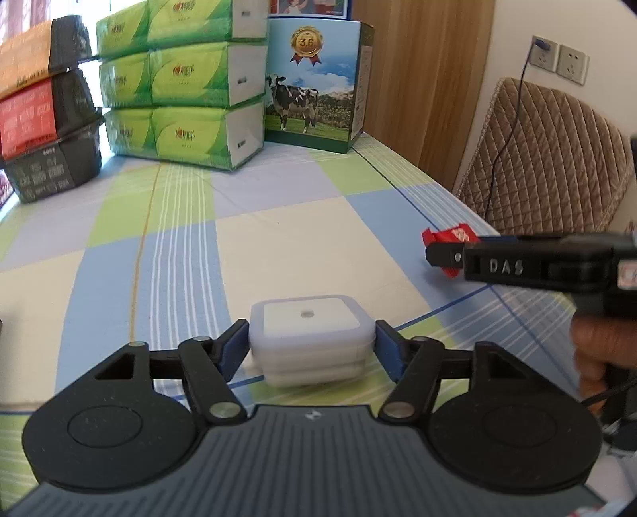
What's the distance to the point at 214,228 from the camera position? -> 27.6 cm.
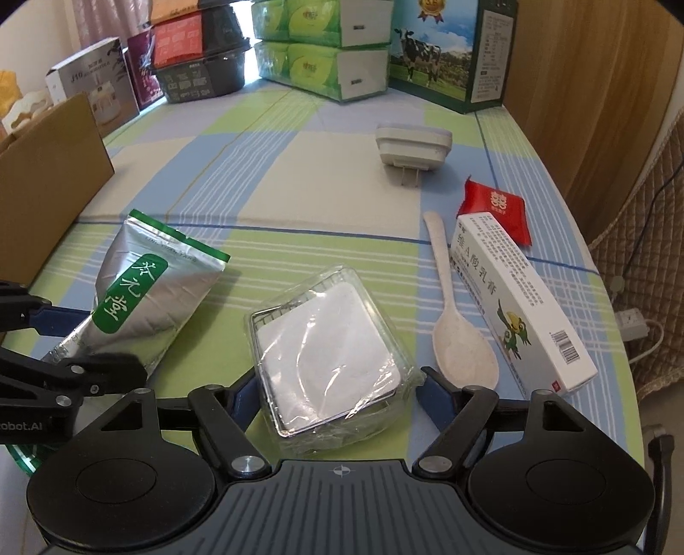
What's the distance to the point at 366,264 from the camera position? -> 21.6 cm.
